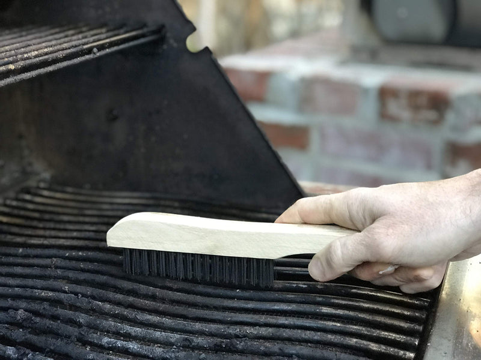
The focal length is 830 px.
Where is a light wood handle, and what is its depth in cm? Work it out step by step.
Pixel: (220, 236)
Opposite edges: (109, 232), (354, 232)
Apparent span = 354 - 109 = 245 px
True span ~ 20.9 cm
Depth = focal length * true span / apparent span = 830 * 20.9 / 245 = 70.8 cm
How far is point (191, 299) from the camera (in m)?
0.709
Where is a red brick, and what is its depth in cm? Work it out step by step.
Pixel: (377, 146)
Opposite edges: (321, 138), (433, 156)
Apparent span = sqrt((433 - 321)**2 + (156 - 138)**2) = 113 px
True span ~ 18.6 cm
Depth = focal length * true span / apparent span = 830 * 18.6 / 113 = 136.6 cm
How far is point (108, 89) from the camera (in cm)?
91.3
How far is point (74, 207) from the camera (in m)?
0.887
